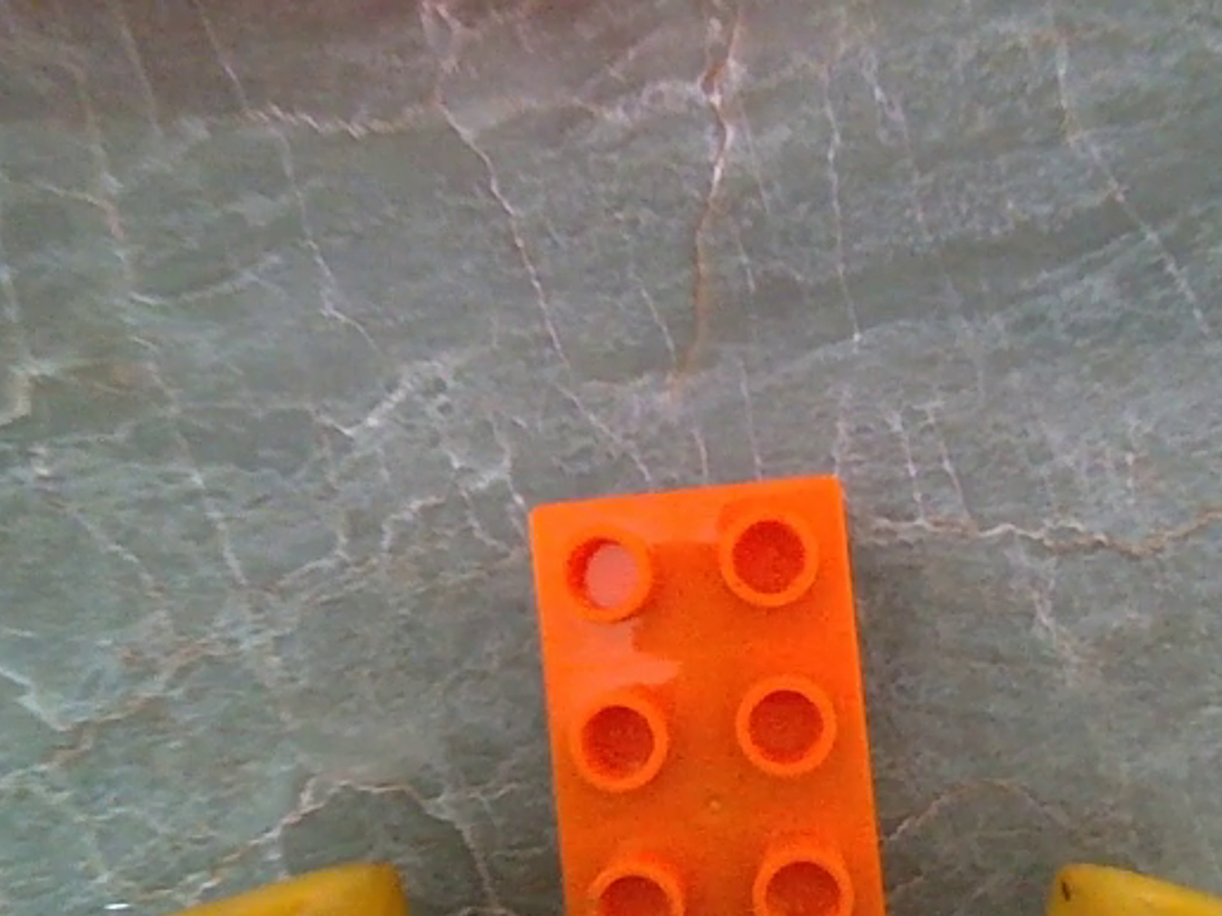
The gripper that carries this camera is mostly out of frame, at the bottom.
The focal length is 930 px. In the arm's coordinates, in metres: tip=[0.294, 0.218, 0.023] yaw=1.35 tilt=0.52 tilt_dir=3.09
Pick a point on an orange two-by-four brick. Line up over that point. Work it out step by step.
Orange two-by-four brick: pixel (715, 808)
Spot straight below the gripper: (727, 910)
Error right in the image ≈ -0.001 m
Error up in the image ≈ 0.012 m
Image right, in the arm's axes = (cos(yaw), sin(yaw)) = (cos(1.35), sin(1.35)) = (0.219, 0.976)
Image up, in the arm's axes = (-sin(yaw), cos(yaw)) = (-0.976, 0.219)
Move = error right × image right + error up × image up = -0.001 × (0.219, 0.976) + 0.012 × (-0.976, 0.219) = (-0.012, 0.002) m
Goal = tip + move = (0.294, 0.218) + (-0.012, 0.002) = (0.282, 0.220) m
Length of the move = √((-0.012)² + 0.002²) = 0.012 m
Lined up already (within 0.02 m)? 0.012 < 0.02, so yes
